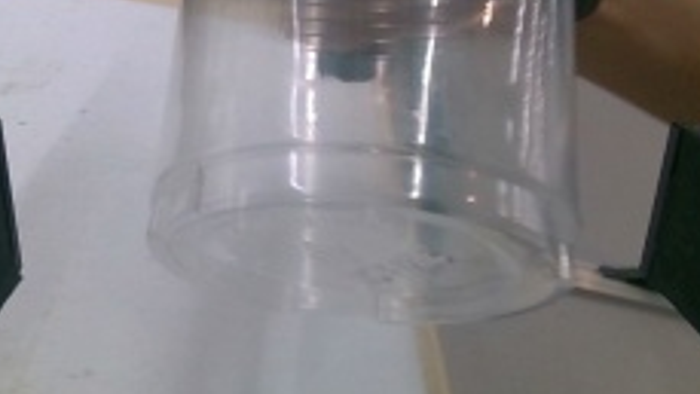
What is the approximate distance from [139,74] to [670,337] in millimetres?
1276

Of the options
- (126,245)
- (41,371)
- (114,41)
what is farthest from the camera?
(114,41)

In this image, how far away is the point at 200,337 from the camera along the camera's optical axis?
0.822 ft

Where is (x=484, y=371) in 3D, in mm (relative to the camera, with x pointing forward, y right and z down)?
(1190, 222, 292)

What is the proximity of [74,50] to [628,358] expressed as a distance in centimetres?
117.9

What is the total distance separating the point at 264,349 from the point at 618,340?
3.982 ft

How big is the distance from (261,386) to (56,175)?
0.145m

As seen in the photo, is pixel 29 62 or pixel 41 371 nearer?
pixel 41 371

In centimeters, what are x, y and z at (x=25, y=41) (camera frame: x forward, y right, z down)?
(39.7, -20.8, -10.0)

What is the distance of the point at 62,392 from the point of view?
0.707 feet

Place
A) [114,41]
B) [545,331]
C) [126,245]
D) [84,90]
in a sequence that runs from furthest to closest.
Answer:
[545,331] > [114,41] > [84,90] > [126,245]

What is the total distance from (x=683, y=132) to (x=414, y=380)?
0.186m

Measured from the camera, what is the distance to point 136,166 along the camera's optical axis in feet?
1.064

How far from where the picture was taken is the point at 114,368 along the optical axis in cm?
22.9

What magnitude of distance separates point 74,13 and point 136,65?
8.6 centimetres

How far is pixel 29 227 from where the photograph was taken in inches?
10.66

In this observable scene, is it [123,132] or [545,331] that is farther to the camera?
[545,331]

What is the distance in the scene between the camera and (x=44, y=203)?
28.5 centimetres

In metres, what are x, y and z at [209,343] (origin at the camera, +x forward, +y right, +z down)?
(0.250, -0.053, 0.055)

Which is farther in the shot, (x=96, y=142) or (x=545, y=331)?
(x=545, y=331)

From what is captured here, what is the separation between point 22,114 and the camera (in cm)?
33.3

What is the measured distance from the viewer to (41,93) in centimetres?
35.5

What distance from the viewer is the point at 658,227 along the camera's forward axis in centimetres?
10.2
